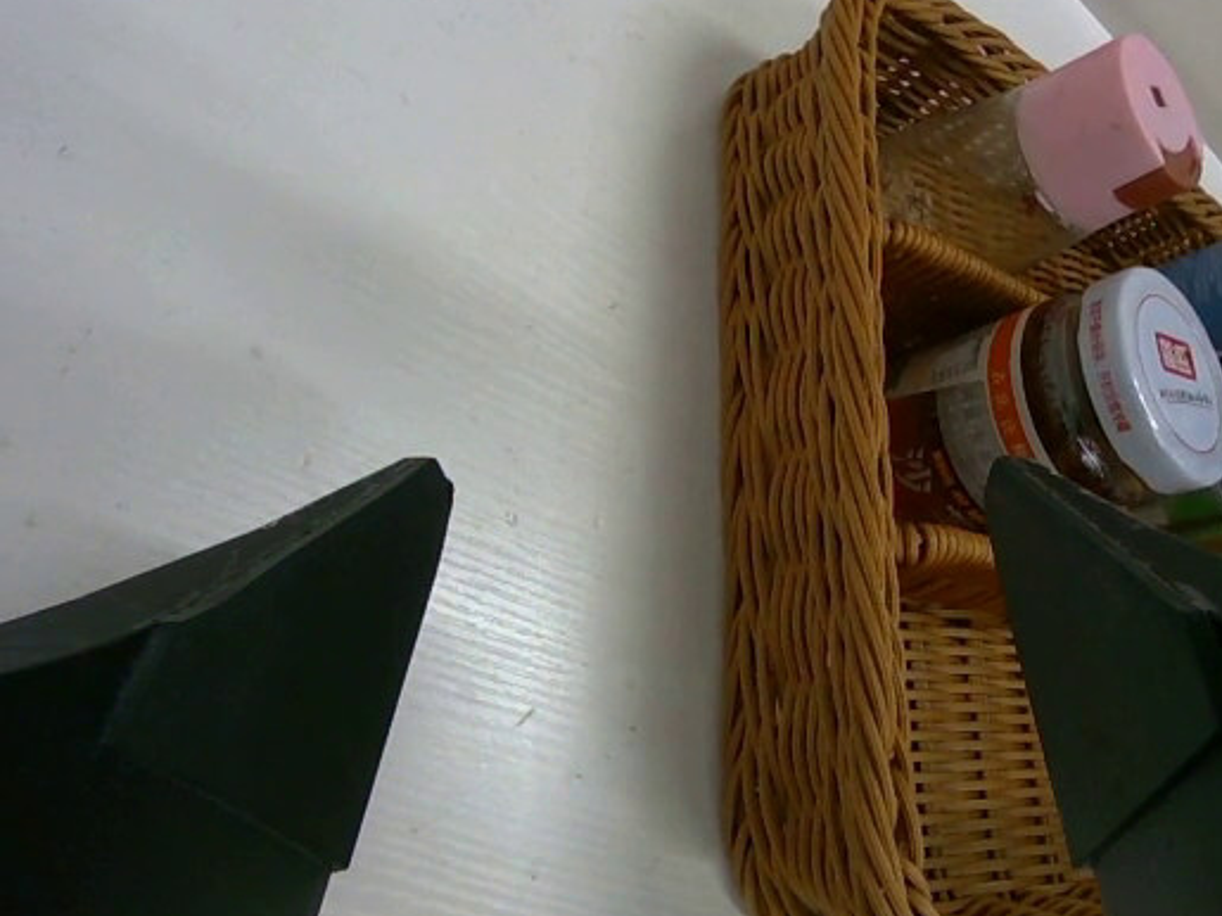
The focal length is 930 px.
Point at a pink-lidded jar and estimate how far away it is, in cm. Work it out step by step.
Pixel: (1035, 167)
Opposite edges: (1009, 90), (1073, 244)
Size in the image = √((1073 − 1009)² + (244 − 90)²) = 167 px
Physical size ≈ 4.9 cm
Depth = focal length × physical size ÷ size in the image = 930 × 4.9 ÷ 167 = 27.3 cm
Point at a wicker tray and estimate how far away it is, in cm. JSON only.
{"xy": [888, 803], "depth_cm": 19.0}
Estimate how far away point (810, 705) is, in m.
0.218
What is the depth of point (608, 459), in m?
0.245
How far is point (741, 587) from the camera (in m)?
0.252
